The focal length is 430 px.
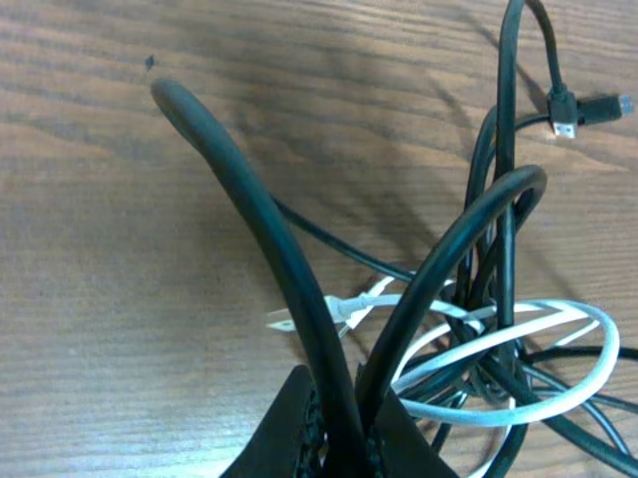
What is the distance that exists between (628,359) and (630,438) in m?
0.04

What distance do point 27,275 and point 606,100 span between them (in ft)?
1.04

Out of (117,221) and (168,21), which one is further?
(168,21)

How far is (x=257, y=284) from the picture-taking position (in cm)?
19.7

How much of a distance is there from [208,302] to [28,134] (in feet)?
0.34

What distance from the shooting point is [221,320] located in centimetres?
19.1

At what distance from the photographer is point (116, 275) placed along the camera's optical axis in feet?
0.61

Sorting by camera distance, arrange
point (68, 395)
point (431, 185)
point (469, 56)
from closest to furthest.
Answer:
point (68, 395) → point (431, 185) → point (469, 56)

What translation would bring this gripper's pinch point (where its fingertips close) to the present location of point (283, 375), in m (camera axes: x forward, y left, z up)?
(0.097, 0.018, -0.027)

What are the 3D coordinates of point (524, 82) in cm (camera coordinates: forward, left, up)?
(25.0, -12.2, 9.3)

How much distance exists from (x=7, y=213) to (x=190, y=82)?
0.316ft

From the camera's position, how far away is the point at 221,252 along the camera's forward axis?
0.20 meters

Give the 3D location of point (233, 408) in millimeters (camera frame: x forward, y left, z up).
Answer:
(185, 36, -72)

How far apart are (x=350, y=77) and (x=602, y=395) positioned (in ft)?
0.70

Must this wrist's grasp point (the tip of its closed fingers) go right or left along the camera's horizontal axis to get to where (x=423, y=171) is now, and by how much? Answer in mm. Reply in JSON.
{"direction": "right", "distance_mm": 52}

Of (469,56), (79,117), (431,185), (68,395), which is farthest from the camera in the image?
(469,56)

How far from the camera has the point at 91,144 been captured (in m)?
0.19

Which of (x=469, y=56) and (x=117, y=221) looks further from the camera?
(x=469, y=56)

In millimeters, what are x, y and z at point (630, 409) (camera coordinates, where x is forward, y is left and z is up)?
(223, -168, -92)

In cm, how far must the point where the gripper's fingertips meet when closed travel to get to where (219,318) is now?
10.6

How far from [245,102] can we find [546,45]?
0.19m

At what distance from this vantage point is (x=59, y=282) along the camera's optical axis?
18.0 centimetres

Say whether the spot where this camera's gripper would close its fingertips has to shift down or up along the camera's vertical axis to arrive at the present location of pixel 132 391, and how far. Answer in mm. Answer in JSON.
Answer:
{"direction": "down", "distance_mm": 28}

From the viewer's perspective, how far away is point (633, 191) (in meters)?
0.25

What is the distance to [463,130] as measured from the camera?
235 millimetres

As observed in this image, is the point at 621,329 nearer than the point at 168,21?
No

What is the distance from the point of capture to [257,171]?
206mm
